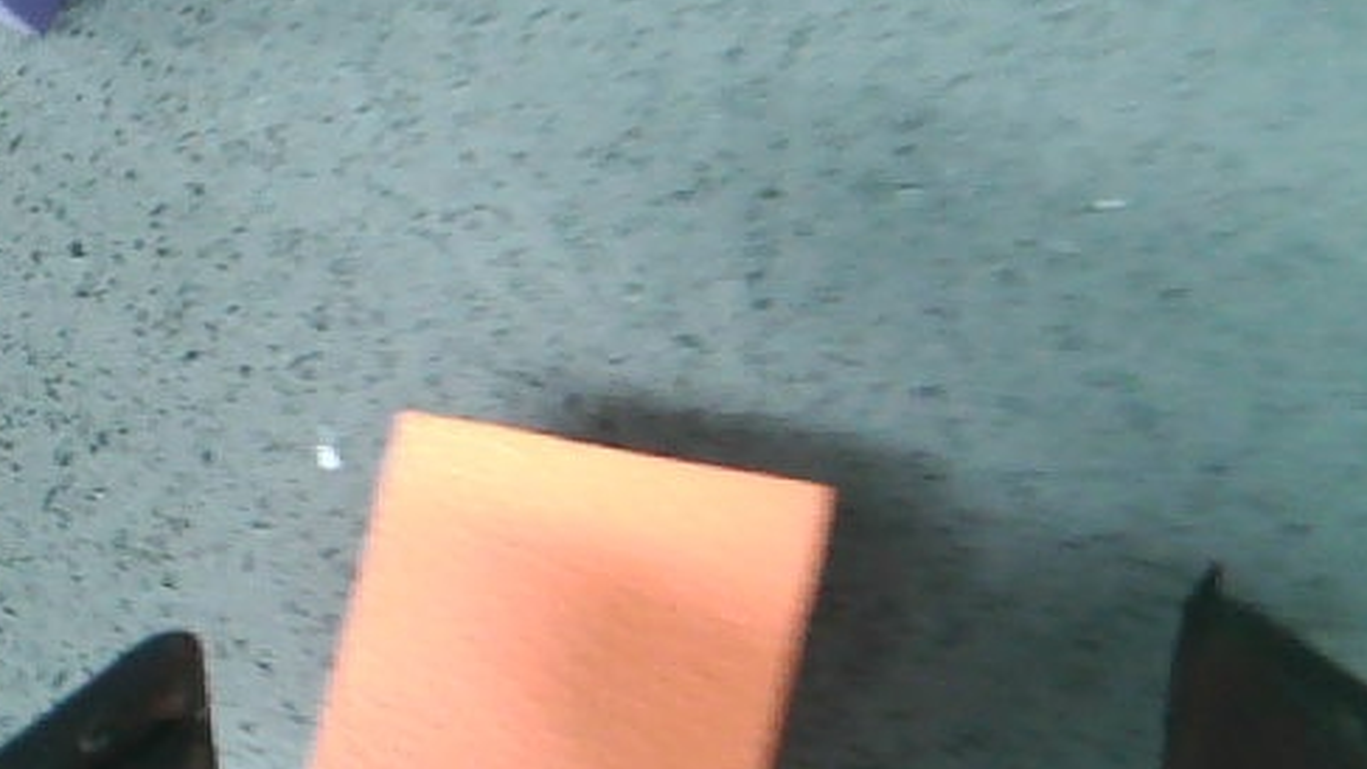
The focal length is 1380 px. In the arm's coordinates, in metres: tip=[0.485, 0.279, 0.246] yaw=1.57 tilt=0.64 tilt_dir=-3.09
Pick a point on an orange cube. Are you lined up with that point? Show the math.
Orange cube: at (574, 635)
Spot straight below the gripper: (721, 725)
Gap right in the image ≈ -0.018 m
Gap up in the image ≈ 0.012 m
Image right, in the arm's axes = (cos(yaw), sin(yaw)) = (cos(1.57), sin(1.57)) = (0.001, 1.000)
Image up, in the arm's axes = (-sin(yaw), cos(yaw)) = (-1.000, 0.001)
Move = gap right × image right + gap up × image up = -0.018 × (0.001, 1.000) + 0.012 × (-1.000, 0.001) = (-0.012, -0.018) m
Target = tip + move = (0.485, 0.279) + (-0.012, -0.018) = (0.473, 0.261) m
Distance to move = √((-0.012)² + (-0.018)²) = 0.022 m
Lined up (within 0.02 m)? 0.022 ≥ 0.02, so no
